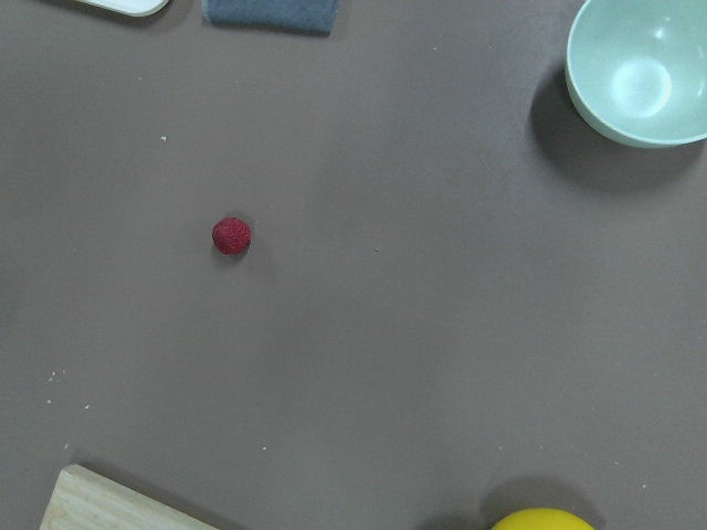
How far away from the viewer does pixel (390, 137) sit (inches)? Spell it out.
Answer:
seventeen inches
Which sits in front relative to the camera, pixel (112, 123) or pixel (595, 57)?
Answer:
pixel (595, 57)
What is the true 3D distance from pixel (539, 190) to pixel (359, 56) (inches)? Spell it out.
Answer:
eight inches
Straight-line distance, pixel (629, 42) to pixel (440, 154) (inches)? Spell it out.
Answer:
seven inches
